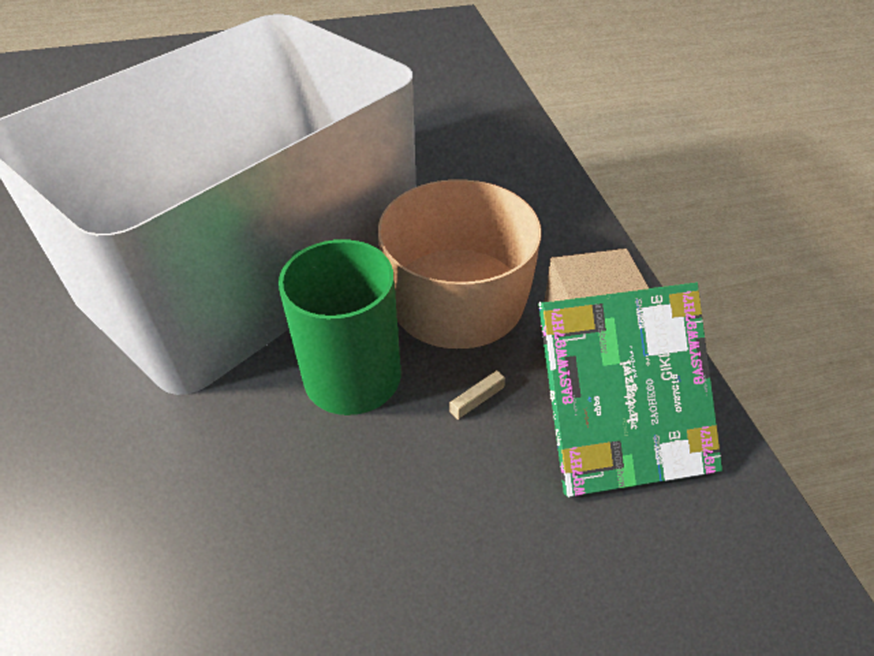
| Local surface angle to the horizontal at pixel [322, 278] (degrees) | 90 |
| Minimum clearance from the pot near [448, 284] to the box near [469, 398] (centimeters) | 4 |
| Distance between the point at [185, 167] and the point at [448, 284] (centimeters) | 33 |
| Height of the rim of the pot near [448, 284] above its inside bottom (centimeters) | 8 |
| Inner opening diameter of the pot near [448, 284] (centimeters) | 13 |
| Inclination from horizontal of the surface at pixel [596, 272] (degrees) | 0 |
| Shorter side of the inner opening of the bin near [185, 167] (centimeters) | 20 |
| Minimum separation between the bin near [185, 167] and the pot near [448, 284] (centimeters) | 2 |
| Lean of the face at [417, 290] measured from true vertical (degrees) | 1 |
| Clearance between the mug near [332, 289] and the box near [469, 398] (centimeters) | 5 |
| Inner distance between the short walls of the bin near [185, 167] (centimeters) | 30 |
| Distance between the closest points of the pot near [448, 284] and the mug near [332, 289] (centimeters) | 2 |
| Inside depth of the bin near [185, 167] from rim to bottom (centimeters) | 17 |
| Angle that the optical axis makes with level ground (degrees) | 48 |
